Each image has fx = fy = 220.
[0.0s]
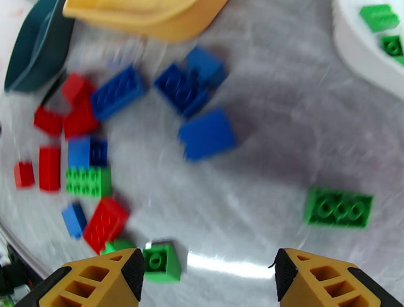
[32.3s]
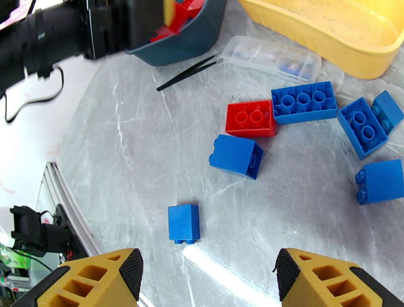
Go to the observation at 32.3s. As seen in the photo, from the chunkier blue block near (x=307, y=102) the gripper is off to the left.
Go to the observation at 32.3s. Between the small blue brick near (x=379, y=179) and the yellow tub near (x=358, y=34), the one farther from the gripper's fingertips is the yellow tub.
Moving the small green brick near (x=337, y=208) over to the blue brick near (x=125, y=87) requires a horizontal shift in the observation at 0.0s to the left.
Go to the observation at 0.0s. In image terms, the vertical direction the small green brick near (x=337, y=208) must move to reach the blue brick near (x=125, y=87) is up.
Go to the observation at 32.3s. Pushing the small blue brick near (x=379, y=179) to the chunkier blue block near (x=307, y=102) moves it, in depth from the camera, farther
